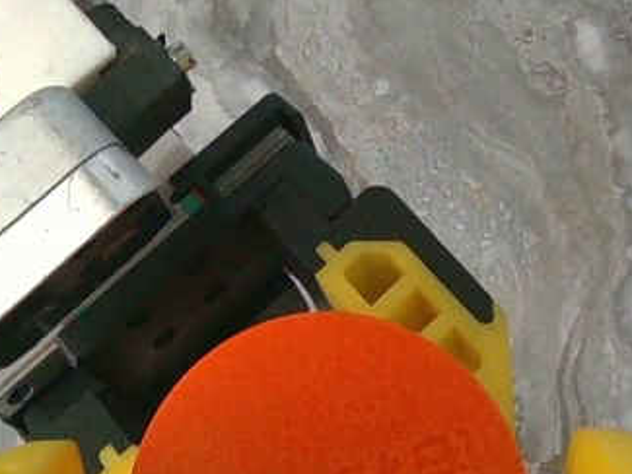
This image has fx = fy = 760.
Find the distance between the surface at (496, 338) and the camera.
0.164 metres
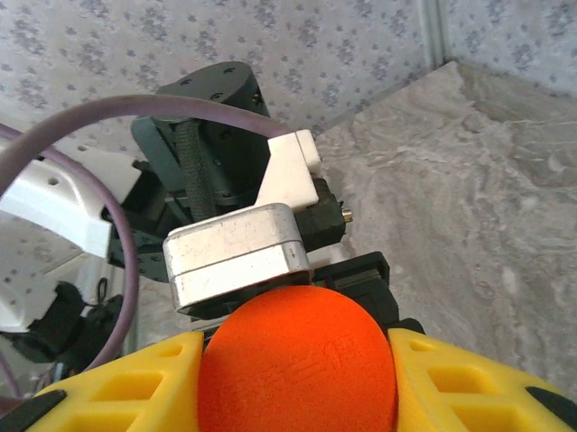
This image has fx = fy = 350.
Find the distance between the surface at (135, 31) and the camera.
0.565 metres
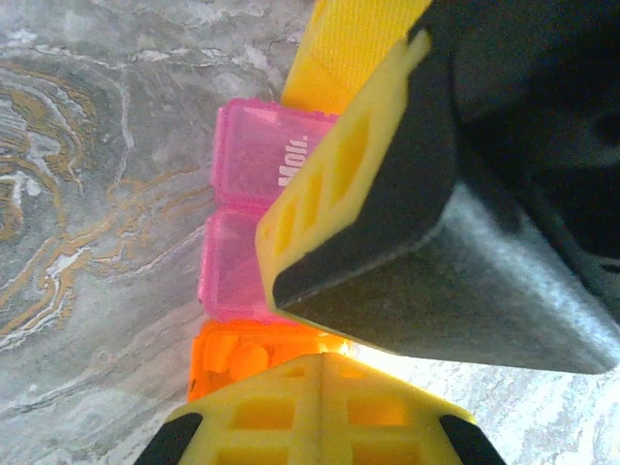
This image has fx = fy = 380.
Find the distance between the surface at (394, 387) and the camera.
0.071 metres
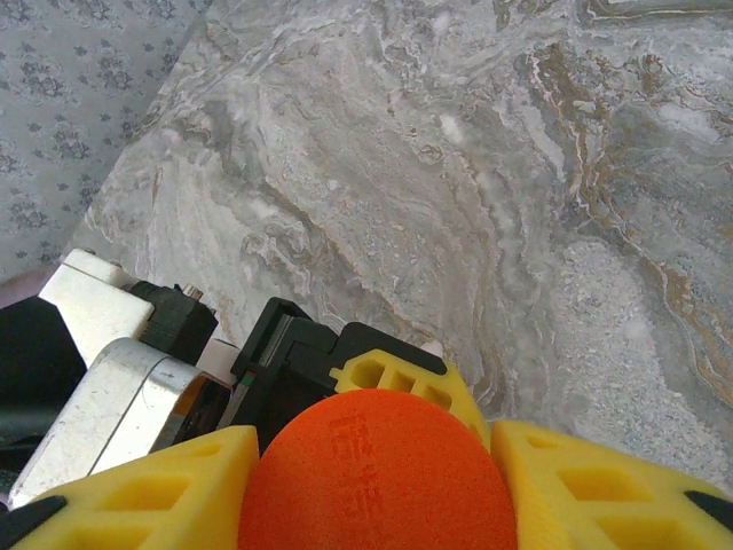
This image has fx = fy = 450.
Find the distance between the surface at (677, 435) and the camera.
0.238 metres
